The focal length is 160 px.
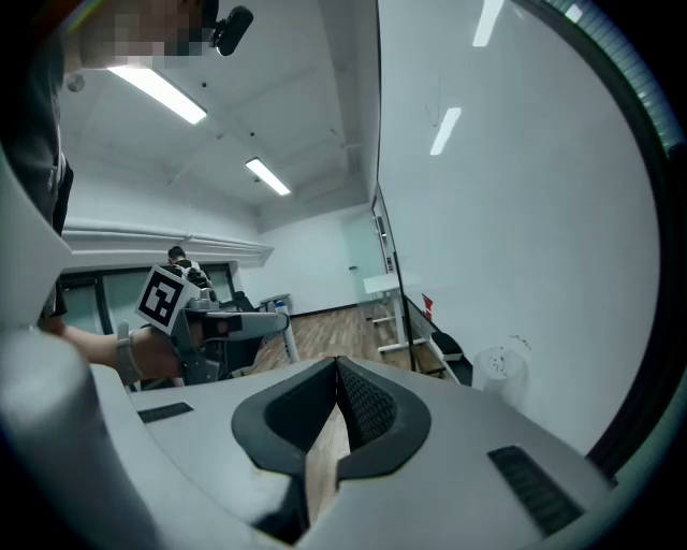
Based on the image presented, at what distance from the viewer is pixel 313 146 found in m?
2.560

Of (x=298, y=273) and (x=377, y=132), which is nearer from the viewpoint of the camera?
(x=377, y=132)

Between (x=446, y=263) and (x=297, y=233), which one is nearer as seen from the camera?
(x=446, y=263)

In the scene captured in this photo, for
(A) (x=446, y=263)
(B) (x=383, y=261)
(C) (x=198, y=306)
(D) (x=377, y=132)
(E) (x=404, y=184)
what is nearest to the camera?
(C) (x=198, y=306)

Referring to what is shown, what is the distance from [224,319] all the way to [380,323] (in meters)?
2.643

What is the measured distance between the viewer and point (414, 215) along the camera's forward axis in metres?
0.540

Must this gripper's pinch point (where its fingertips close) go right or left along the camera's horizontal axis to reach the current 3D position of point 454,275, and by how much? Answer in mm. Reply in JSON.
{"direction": "right", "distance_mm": 279}

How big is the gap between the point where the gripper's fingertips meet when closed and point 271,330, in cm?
12.0

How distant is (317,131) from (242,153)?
1326mm

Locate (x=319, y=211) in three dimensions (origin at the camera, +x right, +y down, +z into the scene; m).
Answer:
(-0.551, -1.573, 3.835)

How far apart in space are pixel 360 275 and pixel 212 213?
135.20 inches

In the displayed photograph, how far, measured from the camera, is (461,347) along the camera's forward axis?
1.123ft

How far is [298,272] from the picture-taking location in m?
3.957

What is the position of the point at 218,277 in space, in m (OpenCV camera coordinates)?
(-2.602, 0.061, 2.955)

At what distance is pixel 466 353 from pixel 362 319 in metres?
2.729

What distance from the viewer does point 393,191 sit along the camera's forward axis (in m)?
0.754

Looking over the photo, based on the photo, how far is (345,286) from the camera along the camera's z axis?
12.597 feet

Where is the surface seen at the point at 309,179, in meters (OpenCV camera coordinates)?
(-0.779, -2.313, 3.594)

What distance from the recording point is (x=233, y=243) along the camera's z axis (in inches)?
108.71

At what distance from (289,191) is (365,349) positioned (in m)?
3.168

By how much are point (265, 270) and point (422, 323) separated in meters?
3.811

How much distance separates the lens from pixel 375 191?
2892 mm

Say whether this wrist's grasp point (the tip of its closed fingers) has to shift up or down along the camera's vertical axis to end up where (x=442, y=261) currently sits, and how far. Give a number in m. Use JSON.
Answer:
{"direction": "up", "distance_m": 0.089}

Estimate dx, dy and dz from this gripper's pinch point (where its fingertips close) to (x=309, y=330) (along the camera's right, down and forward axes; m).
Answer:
(-0.623, 1.042, 2.967)

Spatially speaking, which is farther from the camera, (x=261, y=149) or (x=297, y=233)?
(x=297, y=233)

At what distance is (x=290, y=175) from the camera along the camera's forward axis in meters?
3.228

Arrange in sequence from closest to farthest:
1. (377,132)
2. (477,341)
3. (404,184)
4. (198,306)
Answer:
(198,306)
(477,341)
(404,184)
(377,132)
